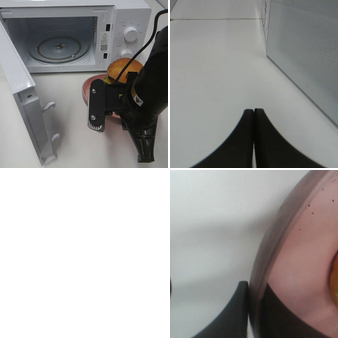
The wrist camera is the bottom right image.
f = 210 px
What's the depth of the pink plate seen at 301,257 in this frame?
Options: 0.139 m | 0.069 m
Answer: 0.139 m
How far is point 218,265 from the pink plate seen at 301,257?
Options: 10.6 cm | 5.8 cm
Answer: 10.6 cm
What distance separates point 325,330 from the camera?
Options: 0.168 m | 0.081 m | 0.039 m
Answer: 0.168 m
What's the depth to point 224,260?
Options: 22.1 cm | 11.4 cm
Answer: 22.1 cm
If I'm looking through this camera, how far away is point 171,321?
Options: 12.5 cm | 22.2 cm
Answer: 22.2 cm
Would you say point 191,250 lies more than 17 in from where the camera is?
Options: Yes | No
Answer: No
